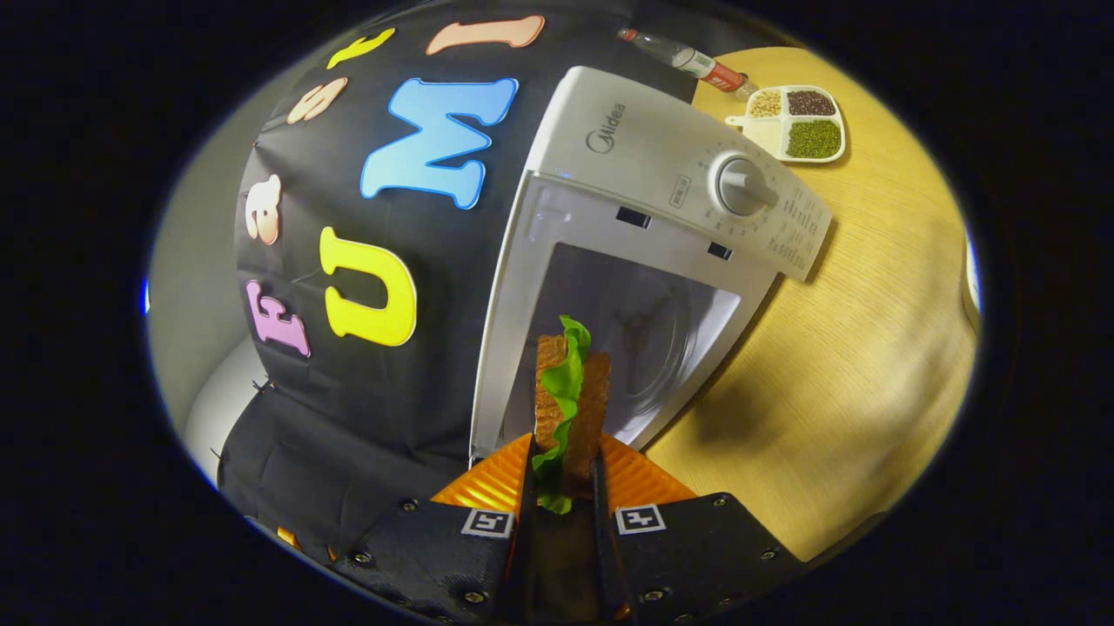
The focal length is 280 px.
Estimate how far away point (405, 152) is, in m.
0.412
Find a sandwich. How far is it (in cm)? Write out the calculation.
Location: (574, 368)
Edge pixels: (535, 413), (604, 417)
Apparent size = sqrt((604 - 535)^2 + (417 - 413)^2) = 69 px
Actual size: about 3.2 cm
Distance = focal length * actual size / apparent size = 280 * 3.2 / 69 = 13.0 cm
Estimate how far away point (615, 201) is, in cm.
13.3
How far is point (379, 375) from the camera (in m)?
0.646
